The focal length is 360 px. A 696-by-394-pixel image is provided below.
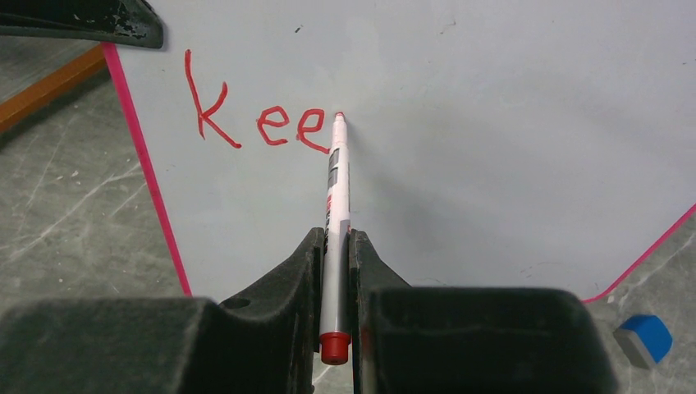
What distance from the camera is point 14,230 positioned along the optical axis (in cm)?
32.9

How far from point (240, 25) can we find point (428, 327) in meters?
0.17

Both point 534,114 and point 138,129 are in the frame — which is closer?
point 138,129

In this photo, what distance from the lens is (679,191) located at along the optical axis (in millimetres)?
281

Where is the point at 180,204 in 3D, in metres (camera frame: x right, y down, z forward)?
(-0.115, 0.006, 0.233)

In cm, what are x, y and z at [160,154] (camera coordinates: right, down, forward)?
(-11.4, -2.4, 20.7)

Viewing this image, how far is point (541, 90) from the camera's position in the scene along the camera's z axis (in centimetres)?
20.5

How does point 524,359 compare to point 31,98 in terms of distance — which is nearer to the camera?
point 524,359

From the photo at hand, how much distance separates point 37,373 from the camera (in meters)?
0.03

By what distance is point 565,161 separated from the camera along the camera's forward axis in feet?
0.80

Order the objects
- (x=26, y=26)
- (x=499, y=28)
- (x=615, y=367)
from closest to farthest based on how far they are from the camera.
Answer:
(x=26, y=26), (x=499, y=28), (x=615, y=367)

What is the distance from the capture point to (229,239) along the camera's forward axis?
0.850 ft

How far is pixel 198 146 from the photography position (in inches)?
8.11

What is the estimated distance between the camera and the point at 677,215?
0.30 m

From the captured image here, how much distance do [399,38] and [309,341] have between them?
0.484ft

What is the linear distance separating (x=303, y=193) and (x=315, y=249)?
0.392 ft

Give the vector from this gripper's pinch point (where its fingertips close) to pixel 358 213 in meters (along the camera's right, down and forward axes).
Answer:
(0.008, -0.006, 0.107)

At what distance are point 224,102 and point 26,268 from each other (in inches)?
11.54

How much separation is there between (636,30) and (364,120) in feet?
0.50

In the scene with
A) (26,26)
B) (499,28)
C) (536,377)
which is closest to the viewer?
(536,377)

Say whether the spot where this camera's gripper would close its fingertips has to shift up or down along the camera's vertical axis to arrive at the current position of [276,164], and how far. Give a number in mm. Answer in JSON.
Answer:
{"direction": "up", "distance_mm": 38}

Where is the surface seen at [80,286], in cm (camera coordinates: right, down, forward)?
(-25.6, 8.6, 32.8)

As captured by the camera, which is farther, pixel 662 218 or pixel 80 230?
pixel 80 230

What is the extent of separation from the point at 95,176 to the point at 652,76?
461 mm

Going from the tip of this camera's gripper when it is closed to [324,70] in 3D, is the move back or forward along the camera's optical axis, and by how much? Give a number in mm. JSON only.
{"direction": "forward", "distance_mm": 35}

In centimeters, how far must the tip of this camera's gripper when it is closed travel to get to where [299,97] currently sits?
8.7

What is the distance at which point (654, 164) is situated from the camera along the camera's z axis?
25.7 cm
